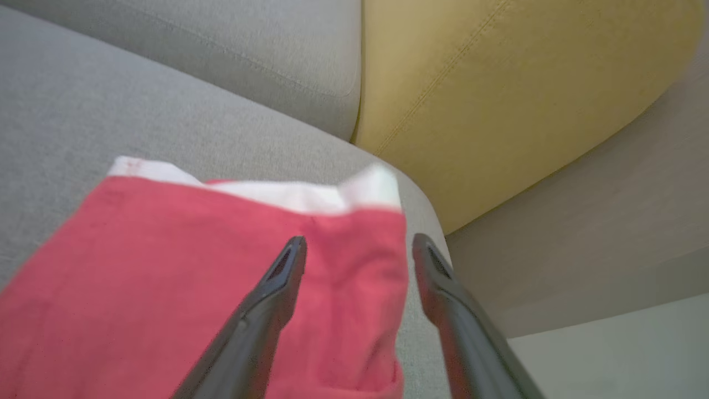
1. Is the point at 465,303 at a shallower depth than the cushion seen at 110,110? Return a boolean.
True
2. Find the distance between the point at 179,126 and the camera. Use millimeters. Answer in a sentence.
The distance between the lens and the point at 179,126 is 203 millimeters.
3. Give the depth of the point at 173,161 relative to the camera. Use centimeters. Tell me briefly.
The depth of the point at 173,161 is 18.3 centimeters.
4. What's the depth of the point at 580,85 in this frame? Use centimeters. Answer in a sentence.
Relative to the camera, the point at 580,85 sits at a depth of 31.6 centimeters.
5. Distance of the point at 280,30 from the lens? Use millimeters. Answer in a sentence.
Relative to the camera, the point at 280,30 sits at a depth of 375 millimeters.
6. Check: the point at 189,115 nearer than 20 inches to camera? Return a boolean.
True
